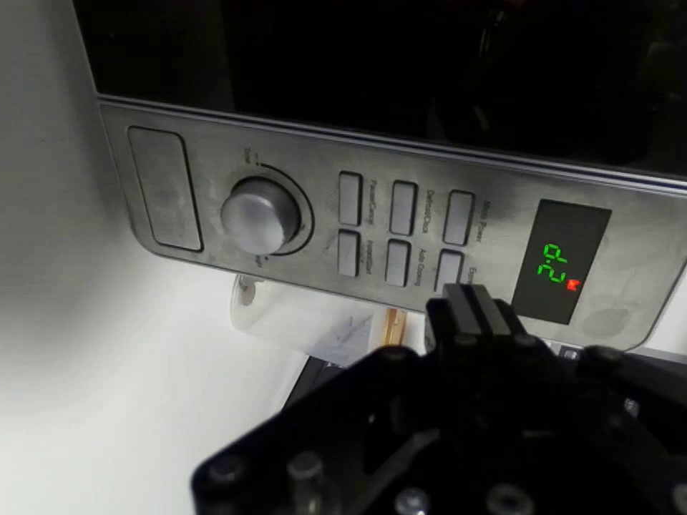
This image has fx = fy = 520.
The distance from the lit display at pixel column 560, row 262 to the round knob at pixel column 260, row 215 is 120 mm.
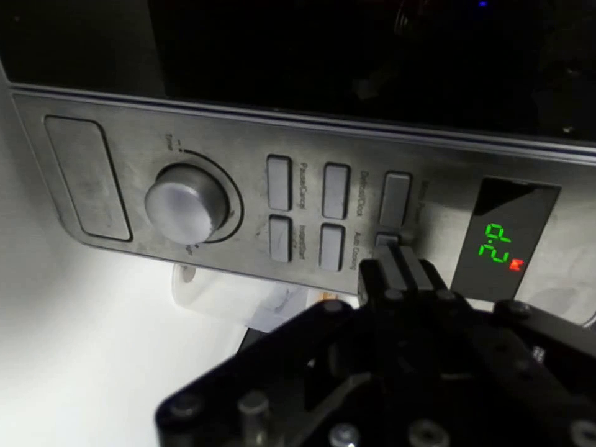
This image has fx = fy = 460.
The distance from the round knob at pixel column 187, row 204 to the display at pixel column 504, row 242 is 117 mm.
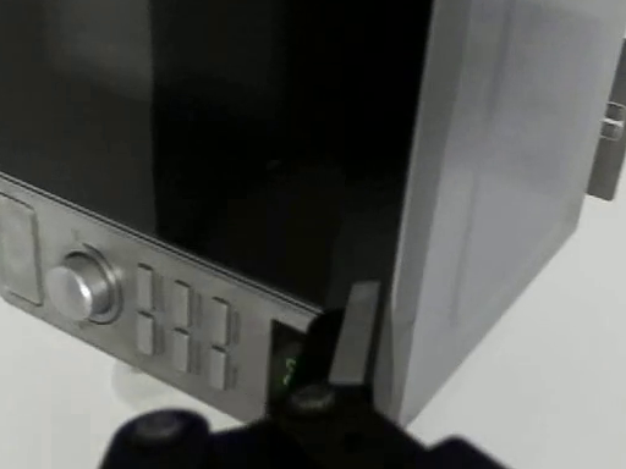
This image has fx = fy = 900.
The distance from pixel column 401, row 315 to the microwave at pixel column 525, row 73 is 129 mm.
